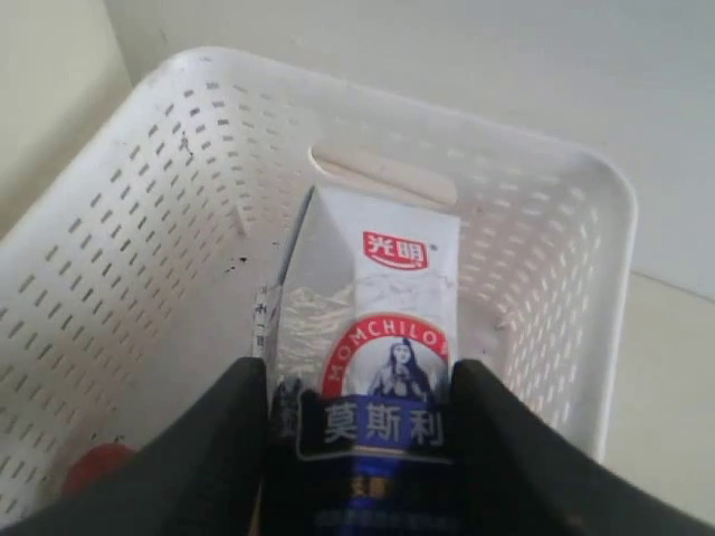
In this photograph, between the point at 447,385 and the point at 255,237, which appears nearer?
the point at 447,385

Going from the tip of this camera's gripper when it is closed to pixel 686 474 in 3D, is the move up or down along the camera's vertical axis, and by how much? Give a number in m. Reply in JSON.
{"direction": "down", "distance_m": 0.046}

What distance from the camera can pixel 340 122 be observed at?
17.6cm

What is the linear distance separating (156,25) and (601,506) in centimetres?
25.0

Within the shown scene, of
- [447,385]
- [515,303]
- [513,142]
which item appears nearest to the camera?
[447,385]

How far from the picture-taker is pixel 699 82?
0.161m

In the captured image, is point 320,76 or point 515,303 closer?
point 320,76

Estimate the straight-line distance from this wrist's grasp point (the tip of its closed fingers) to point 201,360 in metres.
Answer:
0.107

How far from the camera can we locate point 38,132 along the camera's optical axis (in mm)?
169

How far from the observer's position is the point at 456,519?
0.064 meters

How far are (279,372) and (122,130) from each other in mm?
99

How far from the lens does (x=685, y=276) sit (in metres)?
0.225

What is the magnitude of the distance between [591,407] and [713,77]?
10.5 centimetres

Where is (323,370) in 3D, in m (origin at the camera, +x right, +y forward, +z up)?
(-0.006, 0.099, -0.022)

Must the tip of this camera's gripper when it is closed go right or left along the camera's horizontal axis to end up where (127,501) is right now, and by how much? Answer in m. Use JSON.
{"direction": "left", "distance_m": 0.028}

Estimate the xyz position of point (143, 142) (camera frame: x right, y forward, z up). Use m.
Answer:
(-0.065, 0.170, 0.032)

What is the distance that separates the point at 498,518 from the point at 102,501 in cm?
4.7

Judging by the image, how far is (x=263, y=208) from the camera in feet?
0.754

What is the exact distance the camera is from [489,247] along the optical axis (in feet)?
0.631

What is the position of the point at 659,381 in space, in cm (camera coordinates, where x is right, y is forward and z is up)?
(11.6, 21.1, -5.1)

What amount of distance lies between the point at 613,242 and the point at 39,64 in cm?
16.7

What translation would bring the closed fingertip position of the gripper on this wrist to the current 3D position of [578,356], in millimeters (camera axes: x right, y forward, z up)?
(52, 12, 7)

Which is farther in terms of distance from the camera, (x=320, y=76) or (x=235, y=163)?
(x=235, y=163)

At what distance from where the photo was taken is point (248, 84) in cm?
18.0

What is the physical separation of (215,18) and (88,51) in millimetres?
63

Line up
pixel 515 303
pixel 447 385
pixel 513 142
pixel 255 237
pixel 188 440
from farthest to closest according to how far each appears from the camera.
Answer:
pixel 255 237
pixel 515 303
pixel 513 142
pixel 447 385
pixel 188 440

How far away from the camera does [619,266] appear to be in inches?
5.32
